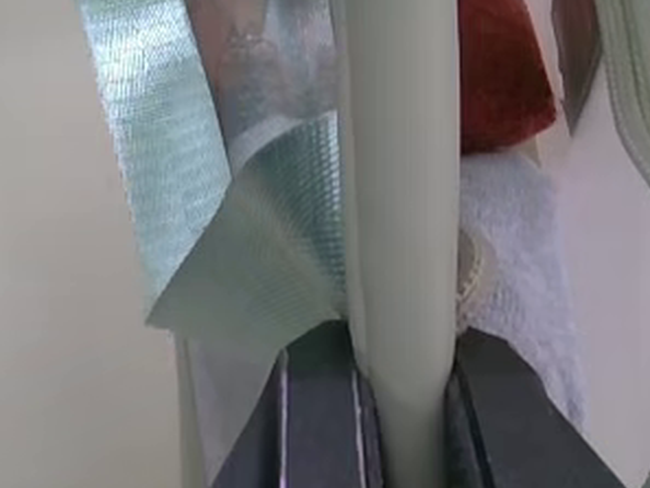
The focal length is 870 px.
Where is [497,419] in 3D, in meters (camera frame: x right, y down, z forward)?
(0.014, 0.014, 0.069)

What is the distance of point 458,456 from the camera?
0.069 meters

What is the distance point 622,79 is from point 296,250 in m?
0.044

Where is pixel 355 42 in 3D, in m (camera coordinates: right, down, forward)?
(0.003, -0.017, 0.076)

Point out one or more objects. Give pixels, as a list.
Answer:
- mint strap [149, 82]

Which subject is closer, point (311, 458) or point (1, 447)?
point (311, 458)

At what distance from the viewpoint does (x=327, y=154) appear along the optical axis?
0.090 meters

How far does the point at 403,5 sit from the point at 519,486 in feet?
0.135

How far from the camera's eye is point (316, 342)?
7.9cm

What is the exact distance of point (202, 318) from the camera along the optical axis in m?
0.115

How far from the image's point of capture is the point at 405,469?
0.073 meters

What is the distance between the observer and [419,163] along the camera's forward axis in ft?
0.247

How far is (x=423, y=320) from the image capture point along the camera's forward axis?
0.074m

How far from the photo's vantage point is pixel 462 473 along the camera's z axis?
0.222 feet

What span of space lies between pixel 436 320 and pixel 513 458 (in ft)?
0.046

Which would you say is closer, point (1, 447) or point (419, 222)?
point (419, 222)
